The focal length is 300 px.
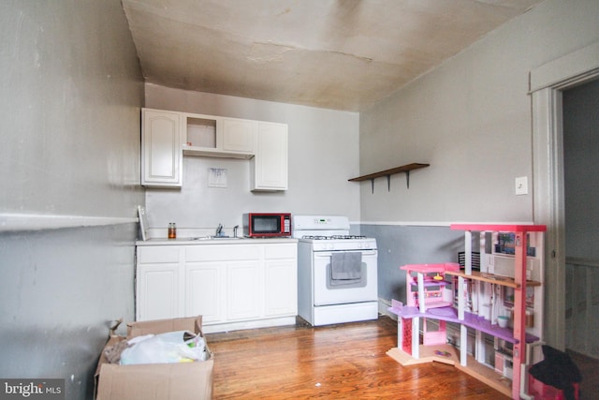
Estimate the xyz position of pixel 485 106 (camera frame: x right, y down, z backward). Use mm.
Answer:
(1493, -752, -2439)

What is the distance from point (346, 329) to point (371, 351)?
0.55 meters

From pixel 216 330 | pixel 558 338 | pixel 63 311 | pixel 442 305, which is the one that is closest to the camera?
pixel 63 311

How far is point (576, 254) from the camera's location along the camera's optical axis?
2.74 m

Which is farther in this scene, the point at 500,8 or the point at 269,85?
the point at 269,85

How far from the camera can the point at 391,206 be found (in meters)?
3.58

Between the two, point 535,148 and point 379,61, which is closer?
point 535,148

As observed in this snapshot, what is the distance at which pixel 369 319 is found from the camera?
10.9 feet

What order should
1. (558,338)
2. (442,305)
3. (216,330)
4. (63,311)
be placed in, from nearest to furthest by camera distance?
1. (63,311)
2. (558,338)
3. (442,305)
4. (216,330)

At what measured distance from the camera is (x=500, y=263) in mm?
2207

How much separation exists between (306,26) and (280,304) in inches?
102

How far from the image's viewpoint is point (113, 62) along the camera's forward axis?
180cm

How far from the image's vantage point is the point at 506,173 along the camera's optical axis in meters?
2.26

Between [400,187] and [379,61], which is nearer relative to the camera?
[379,61]

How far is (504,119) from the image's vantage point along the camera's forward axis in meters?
2.29

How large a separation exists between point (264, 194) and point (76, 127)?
2.70m

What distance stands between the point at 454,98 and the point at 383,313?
243 centimetres

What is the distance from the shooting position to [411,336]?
8.14 ft

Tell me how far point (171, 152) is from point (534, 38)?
10.5ft

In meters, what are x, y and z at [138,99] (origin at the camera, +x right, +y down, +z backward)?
(-1.54, -0.96, -2.90)

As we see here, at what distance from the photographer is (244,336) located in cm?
291

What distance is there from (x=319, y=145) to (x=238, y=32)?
6.34ft

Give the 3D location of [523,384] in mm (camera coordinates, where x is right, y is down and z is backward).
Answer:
(1354, 1114, -1834)
